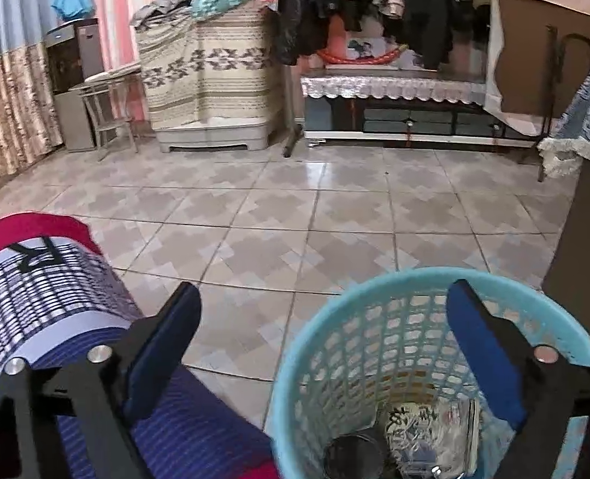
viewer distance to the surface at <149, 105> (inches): 70.6
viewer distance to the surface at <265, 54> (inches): 62.5
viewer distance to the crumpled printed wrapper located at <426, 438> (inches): 11.8
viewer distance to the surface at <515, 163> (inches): 61.4
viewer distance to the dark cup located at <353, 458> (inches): 10.1
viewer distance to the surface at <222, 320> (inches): 35.3
